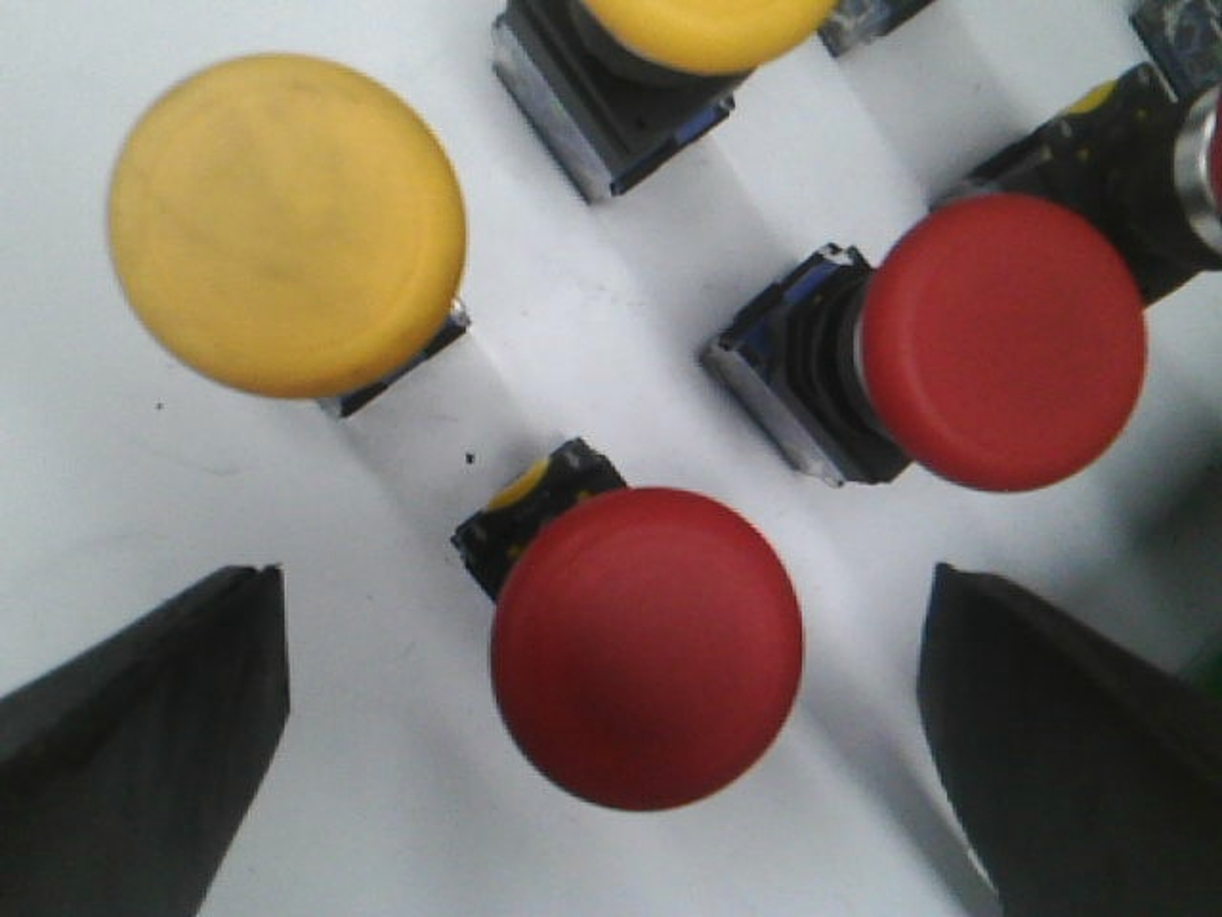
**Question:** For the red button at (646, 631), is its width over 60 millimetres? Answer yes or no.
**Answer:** no

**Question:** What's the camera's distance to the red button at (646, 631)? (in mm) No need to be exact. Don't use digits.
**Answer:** one hundred nine millimetres

